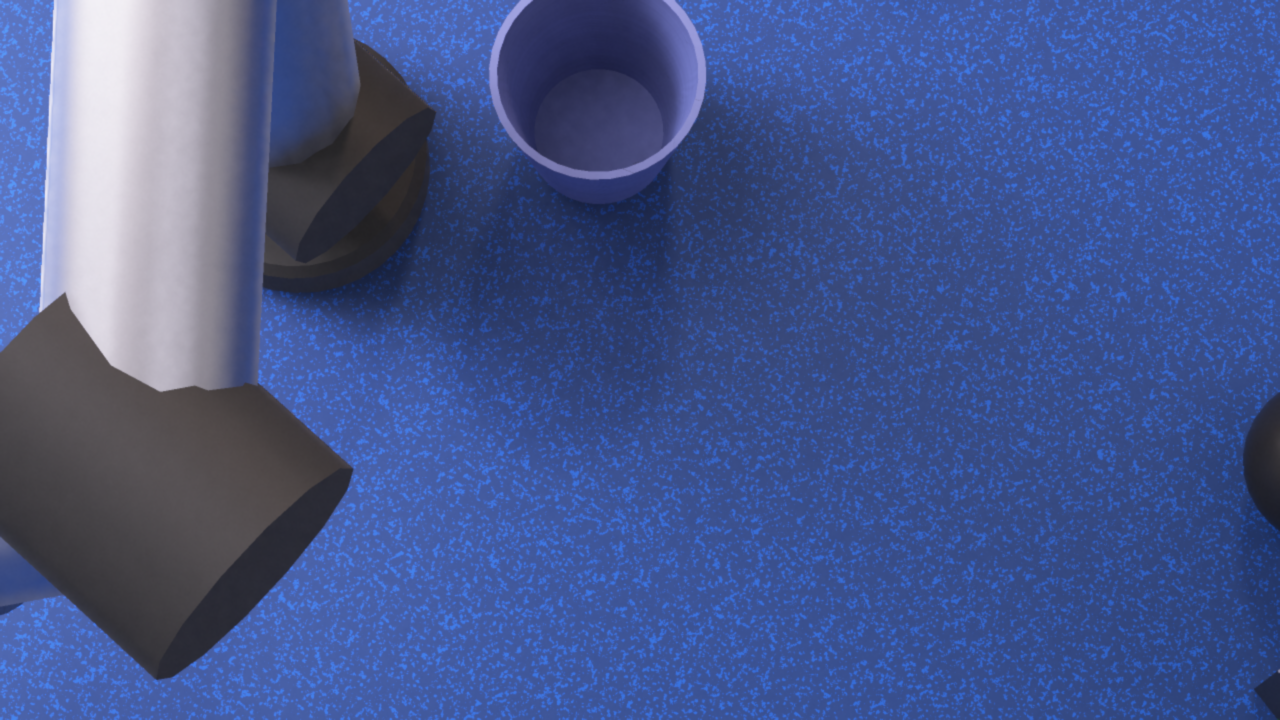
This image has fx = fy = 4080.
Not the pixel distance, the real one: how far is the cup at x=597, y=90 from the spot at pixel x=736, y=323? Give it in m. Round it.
0.1 metres
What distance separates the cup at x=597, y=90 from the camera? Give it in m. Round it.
1.6 metres
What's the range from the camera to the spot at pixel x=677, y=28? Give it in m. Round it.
1.6 metres
